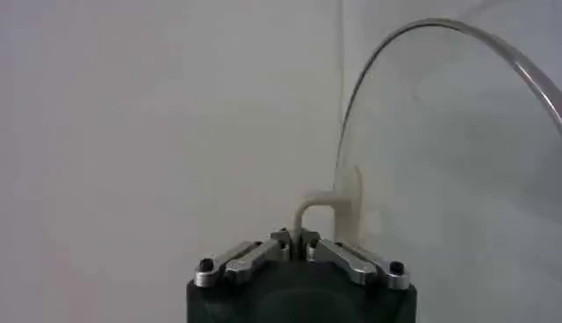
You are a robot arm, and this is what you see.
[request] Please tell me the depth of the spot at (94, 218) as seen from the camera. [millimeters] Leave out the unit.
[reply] 610
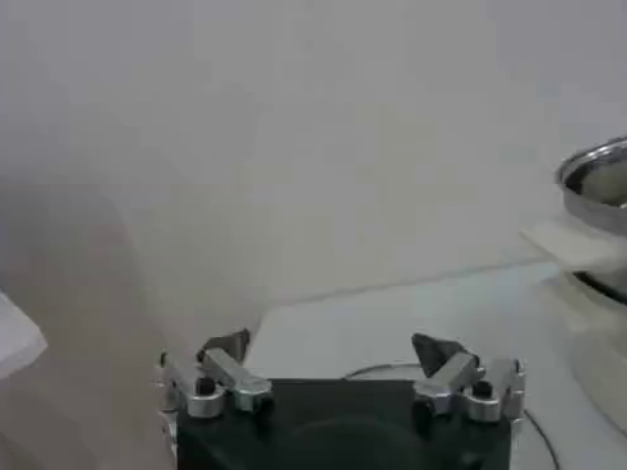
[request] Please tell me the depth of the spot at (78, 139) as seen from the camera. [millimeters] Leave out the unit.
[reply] 722
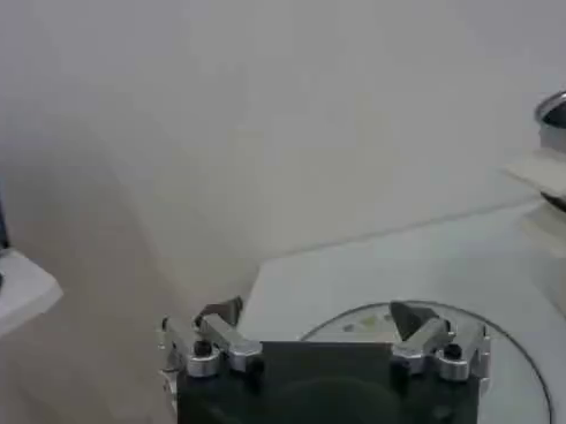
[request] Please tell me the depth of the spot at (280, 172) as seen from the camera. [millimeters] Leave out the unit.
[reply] 697
